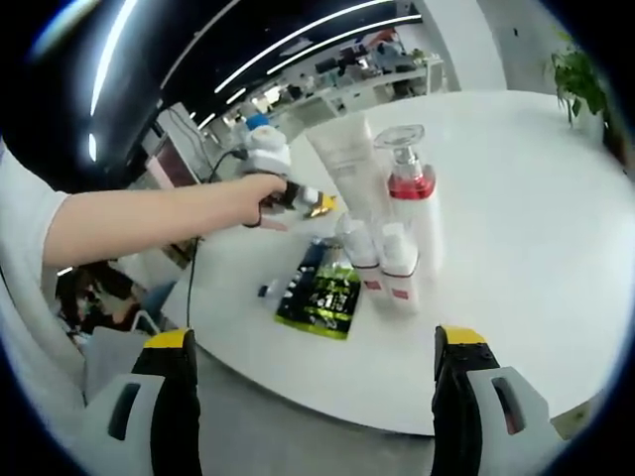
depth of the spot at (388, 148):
13.8 centimetres.
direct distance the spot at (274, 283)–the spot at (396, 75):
300.8 centimetres.
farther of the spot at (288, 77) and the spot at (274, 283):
The spot at (288, 77).
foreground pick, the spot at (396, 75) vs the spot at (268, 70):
The spot at (396, 75).
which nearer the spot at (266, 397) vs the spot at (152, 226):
The spot at (152, 226).
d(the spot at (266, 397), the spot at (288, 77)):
479.4 centimetres.
